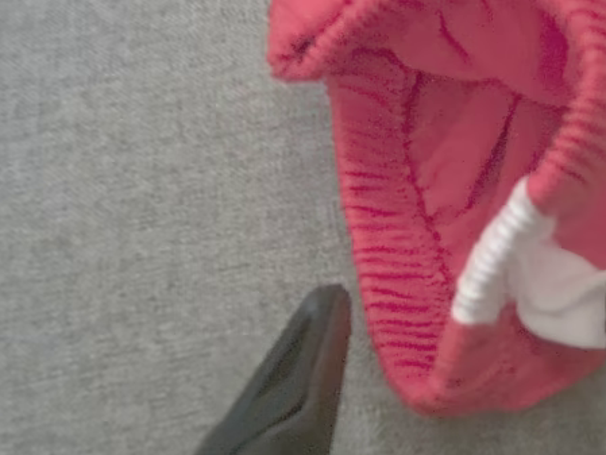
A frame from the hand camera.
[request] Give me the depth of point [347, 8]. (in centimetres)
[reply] 10.6cm
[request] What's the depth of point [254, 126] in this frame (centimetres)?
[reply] 14.4cm
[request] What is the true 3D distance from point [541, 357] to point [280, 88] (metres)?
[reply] 0.079m
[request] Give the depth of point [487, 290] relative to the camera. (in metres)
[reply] 0.087m
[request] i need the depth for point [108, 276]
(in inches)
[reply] 5.4in
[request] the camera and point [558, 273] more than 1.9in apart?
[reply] yes
